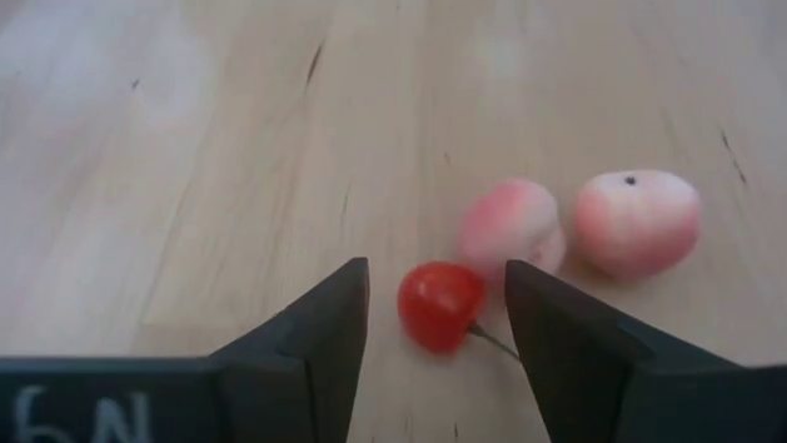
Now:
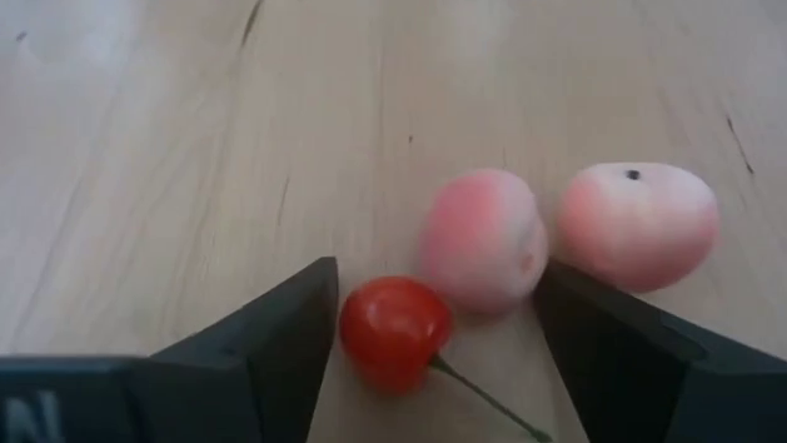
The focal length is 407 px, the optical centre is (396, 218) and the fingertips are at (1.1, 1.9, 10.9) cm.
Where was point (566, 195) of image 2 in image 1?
[577, 198]
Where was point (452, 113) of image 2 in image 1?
[481, 135]
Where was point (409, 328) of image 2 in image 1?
[452, 303]
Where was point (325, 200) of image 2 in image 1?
[379, 206]
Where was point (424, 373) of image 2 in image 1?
[464, 337]
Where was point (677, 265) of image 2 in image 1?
[668, 255]
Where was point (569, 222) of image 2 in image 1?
[582, 220]
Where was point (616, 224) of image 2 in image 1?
[616, 222]
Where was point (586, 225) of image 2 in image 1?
[593, 223]
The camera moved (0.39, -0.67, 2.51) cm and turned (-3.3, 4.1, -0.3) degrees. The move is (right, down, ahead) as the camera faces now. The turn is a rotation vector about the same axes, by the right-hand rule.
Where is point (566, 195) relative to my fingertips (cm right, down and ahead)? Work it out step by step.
In image 1: (577, 198)
Lens distortion: small
With the camera's turn undone = (577, 198) rotated by (3.3, -4.1, 0.3) degrees = (544, 176)
Parallax in x = 544 − 566 = -22 px
Pixels from centre = 544 − 396 = 148 px
Depth = (focal length × move right − pixels from centre × move ahead) ÷ parallax = (407 × 0.39 − 148 × 2.51) ÷ (-22) = (158.73 − 371.48) ÷ (-22) = -212.75 ÷ (-22) = 9.7 cm
Right of the camera = (x − centre x) × depth ÷ focal length = (566 − 396) × 9.7 ÷ 407 = 4.1 cm
Down from the camera = (y − centre y) × depth ÷ focal length = (195 − 218) × 9.7 ÷ 407 = -0.5 cm
From the fingertips = (right, down, depth) − fingertips = (4.1, -0.5, 9.7) − (1.1, 1.9, 10.9) = (3.0, -2.4, -1.2) cm
Would closing now pinch that exact spot? no
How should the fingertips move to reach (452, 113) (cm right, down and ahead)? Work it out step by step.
In image 1: (481, 135)
Lens distortion: small
With the camera's turn undone = (481, 135) rotated by (3.3, -4.1, 0.3) degrees = (452, 112)
Parallax in y = 112 − 113 = -1 px, too small to triangulate
Estimated depth ≈ 12.6 cm
Right of the camera = (x − centre x) × depth ÷ focal length = (452 − 396) × 12.6 ÷ 407 = 1.7 cm
Down from the camera = (y − centre y) × depth ÷ focal length = (113 − 218) × 12.6 ÷ 407 = -3.3 cm
From the fingertips = (right, down, depth) − fingertips = (1.7, -3.3, 12.6) − (1.1, 1.9, 10.9) = (0.6, -5.2, 1.7) cm
Would closing now pinch that exact spot? no
